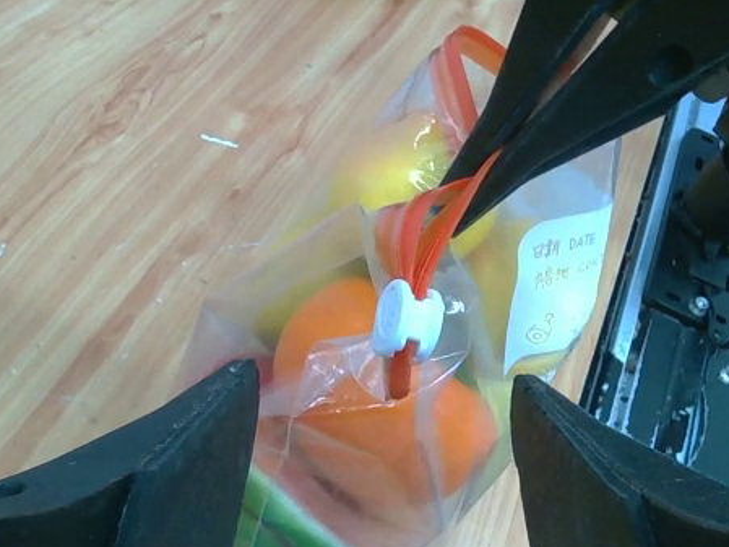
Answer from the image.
Query: The point at (599, 88) is how far from the camera? Round it.
Result: Somewhere near 14 cm.
Query: What depth does the camera see the point at (244, 187) at? Round it.
Result: Depth: 43 cm.
Query: What's the z-distance of the point at (606, 10) from the camera? Round it.
Result: The camera is 13 cm from the point at (606, 10).
Query: In the actual world, the point at (181, 221) is how far from the point at (599, 88)? Round it.
Result: Roughly 32 cm in a straight line.
Query: the point at (234, 443) or the point at (708, 520) nearer to camera
Result: The point at (708, 520) sits closer.
Query: depth from camera for the point at (181, 221)
Round it.
Result: The depth is 41 cm.
Query: Please tell me the depth of the point at (424, 39) as seen from the camera. Round it.
Result: I'd say 55 cm.
Query: Not the pixel distance, the real one: how far is the point at (606, 10) from the point at (424, 39)? Round it.
Result: 44 cm
